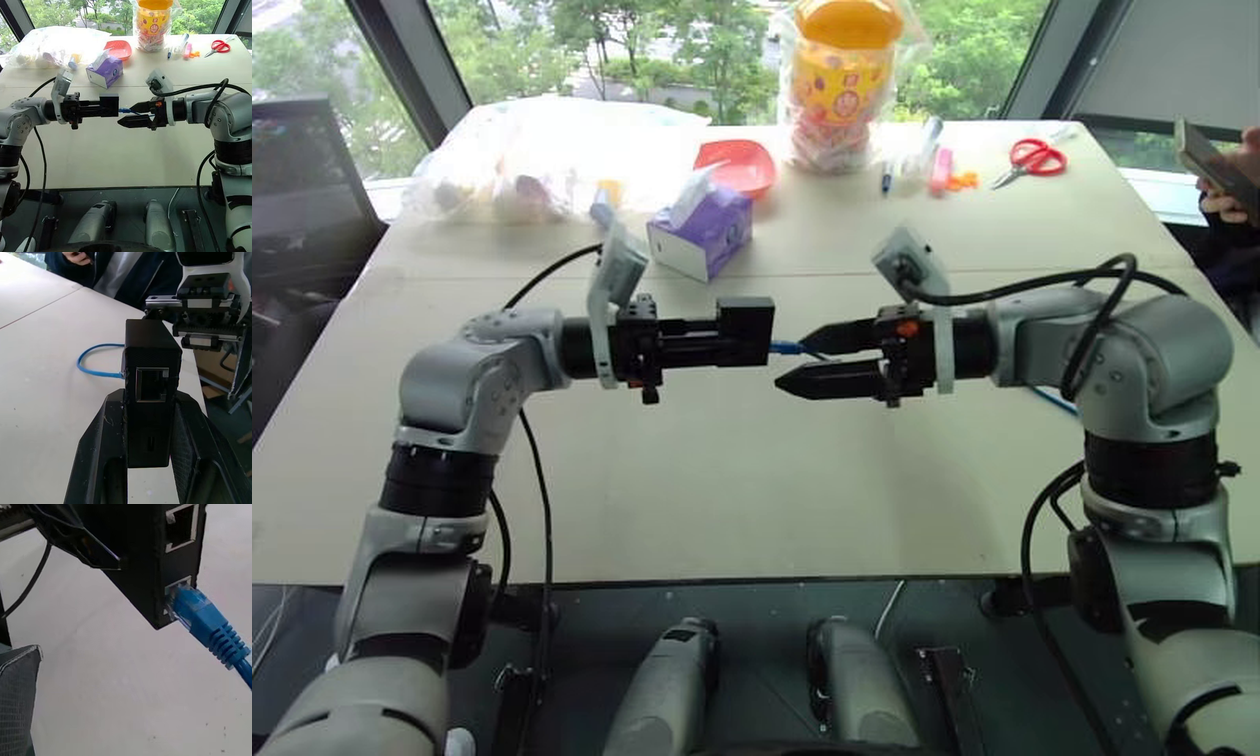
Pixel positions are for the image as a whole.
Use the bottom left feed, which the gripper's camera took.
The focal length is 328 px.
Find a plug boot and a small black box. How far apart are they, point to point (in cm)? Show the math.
Plug boot: at (203, 616), depth ≈ 10.9 cm
Small black box: at (146, 513), depth ≈ 9.8 cm
Gap in the image plane ≈ 3.6 cm
Depth gap = 10.9 - 9.8 = 1.1 cm
Distance = sqrt(gap in the image plane^2 + depth gap^2) = sqrt(3.6^2 + 1.1^2) = 3.8 cm
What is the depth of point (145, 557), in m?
0.110
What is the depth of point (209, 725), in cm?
22.2
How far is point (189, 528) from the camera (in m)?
0.104
